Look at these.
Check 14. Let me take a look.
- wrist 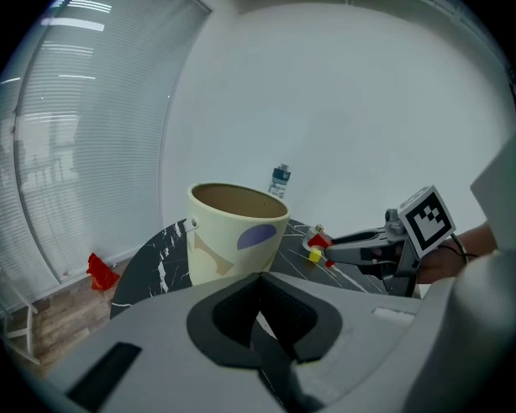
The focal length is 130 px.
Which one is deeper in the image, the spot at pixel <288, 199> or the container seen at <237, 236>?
the spot at pixel <288, 199>
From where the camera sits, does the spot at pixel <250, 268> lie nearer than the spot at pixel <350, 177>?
yes
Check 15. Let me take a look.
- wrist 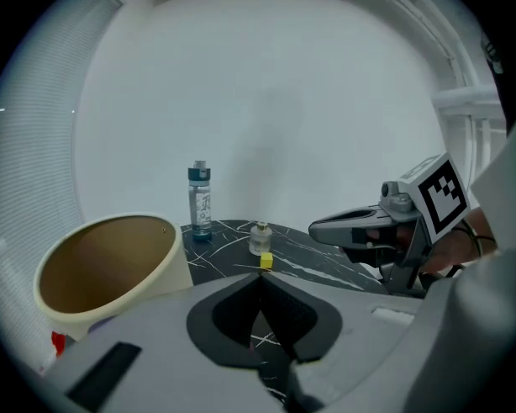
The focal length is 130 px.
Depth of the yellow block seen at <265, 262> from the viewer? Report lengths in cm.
about 32.3 centimetres
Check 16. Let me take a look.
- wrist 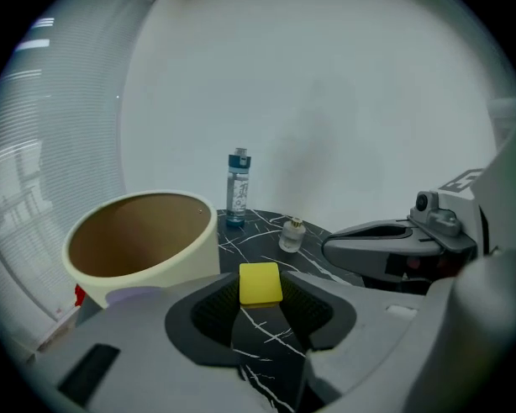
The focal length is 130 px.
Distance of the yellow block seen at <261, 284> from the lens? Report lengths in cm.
about 10.2 centimetres
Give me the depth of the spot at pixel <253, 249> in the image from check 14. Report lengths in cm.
about 16.0 centimetres
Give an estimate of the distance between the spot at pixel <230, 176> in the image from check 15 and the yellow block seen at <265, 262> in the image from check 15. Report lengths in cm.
about 46.3 centimetres
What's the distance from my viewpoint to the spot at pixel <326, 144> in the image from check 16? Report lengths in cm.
about 50.8 centimetres
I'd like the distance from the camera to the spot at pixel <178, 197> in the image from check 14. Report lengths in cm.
about 111.1 centimetres
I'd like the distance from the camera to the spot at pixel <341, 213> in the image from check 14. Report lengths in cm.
about 64.8 centimetres
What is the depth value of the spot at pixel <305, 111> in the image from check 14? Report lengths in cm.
about 61.8 centimetres
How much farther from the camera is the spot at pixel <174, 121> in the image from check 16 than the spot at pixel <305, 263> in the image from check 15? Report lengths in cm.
31.1 centimetres
